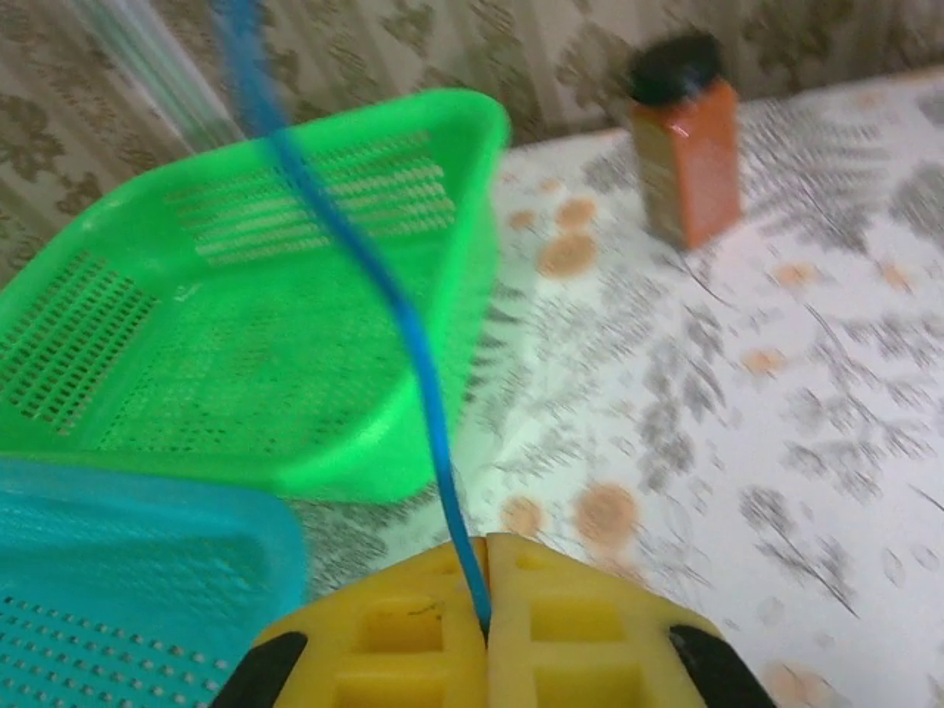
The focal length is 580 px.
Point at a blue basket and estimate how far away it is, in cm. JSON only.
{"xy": [118, 592], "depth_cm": 30.7}
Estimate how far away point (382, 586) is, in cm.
7.5
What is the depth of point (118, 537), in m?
0.242
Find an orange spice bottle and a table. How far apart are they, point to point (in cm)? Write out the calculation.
Orange spice bottle: at (686, 140), depth: about 27.7 cm
Table: at (736, 428), depth: about 25.8 cm
Difference in the image plane: about 13.8 cm
Depth difference = 27.7 - 25.8 = 1.9 cm
Distance = sqrt(difference in the image plane^2 + depth difference^2) = sqrt(13.8^2 + 1.9^2) = 13.9 cm
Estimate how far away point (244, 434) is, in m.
0.368
